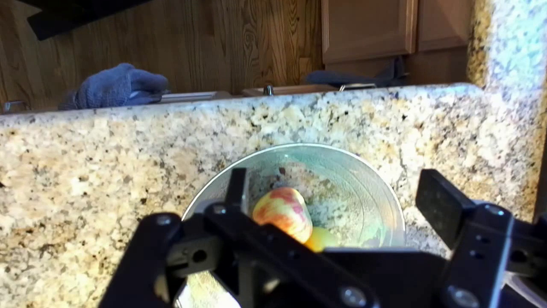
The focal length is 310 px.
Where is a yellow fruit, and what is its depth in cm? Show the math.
Position in the image: (280, 210)
Endpoints: (260, 199), (311, 221)
Size in the image = √((311 − 260)² + (221 − 199)²) = 56 px
True size ≈ 7.1 cm
Distance = focal length × true size ÷ size in the image = 310 × 7.1 ÷ 56 = 39.3 cm
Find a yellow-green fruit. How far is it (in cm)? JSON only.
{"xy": [322, 240], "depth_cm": 42.9}
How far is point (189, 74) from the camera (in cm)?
126.6
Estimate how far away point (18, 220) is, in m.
0.405
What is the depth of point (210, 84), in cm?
129.1
